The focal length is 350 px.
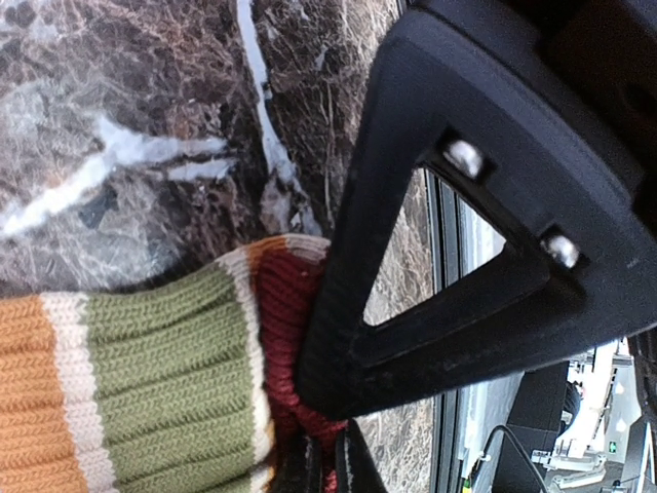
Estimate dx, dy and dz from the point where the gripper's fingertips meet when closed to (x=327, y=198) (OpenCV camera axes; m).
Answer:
(0.000, -0.069, 0.012)

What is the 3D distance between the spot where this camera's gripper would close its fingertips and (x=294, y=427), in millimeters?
20

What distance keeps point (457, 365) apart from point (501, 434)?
1.797ft

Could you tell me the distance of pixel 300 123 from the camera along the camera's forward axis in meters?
0.094

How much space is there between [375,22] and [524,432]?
0.611 meters

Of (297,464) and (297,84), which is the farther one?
(297,84)

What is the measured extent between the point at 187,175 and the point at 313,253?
1.41 inches

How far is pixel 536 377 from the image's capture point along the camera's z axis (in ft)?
1.910

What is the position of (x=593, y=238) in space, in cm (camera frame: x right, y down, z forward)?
(3.8, -0.1, 3.9)

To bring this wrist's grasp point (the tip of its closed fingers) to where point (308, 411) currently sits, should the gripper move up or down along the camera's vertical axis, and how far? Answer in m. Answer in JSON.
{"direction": "up", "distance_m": 0.017}

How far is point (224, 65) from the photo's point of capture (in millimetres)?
73

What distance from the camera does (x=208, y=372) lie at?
62mm

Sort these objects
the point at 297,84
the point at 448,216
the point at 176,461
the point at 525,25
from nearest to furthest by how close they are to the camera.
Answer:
the point at 525,25 < the point at 176,461 < the point at 297,84 < the point at 448,216

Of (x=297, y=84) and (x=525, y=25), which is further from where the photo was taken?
(x=297, y=84)

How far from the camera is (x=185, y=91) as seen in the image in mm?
66

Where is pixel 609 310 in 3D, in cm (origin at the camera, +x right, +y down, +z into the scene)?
(4.4, 1.0, 4.1)

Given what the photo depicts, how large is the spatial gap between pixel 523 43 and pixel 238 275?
0.064 metres

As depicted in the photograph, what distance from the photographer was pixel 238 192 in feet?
0.258

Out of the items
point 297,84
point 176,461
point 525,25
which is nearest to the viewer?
point 525,25

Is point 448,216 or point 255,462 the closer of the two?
point 255,462

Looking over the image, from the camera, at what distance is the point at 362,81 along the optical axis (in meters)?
0.118

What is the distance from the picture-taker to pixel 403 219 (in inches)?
5.66

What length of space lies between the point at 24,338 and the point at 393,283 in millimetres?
124

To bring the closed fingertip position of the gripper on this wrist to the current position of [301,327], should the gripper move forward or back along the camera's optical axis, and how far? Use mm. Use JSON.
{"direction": "back", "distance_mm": 20}

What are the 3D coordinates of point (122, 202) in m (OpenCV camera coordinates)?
(-0.036, -0.008, 0.057)

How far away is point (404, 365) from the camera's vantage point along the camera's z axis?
0.219 feet

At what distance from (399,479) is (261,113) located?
18.7 cm
